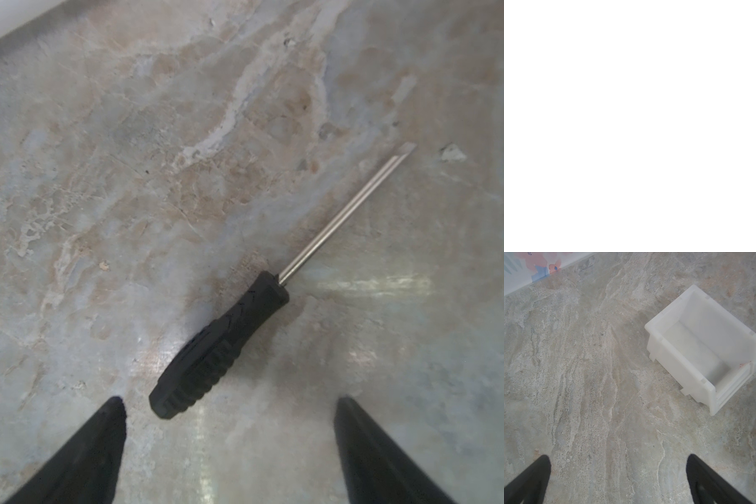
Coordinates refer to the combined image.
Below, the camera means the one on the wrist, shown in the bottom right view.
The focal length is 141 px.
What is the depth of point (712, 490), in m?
0.070
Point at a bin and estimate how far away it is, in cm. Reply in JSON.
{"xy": [677, 365], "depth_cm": 22.9}
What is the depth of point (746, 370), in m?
0.243
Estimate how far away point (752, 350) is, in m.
0.229
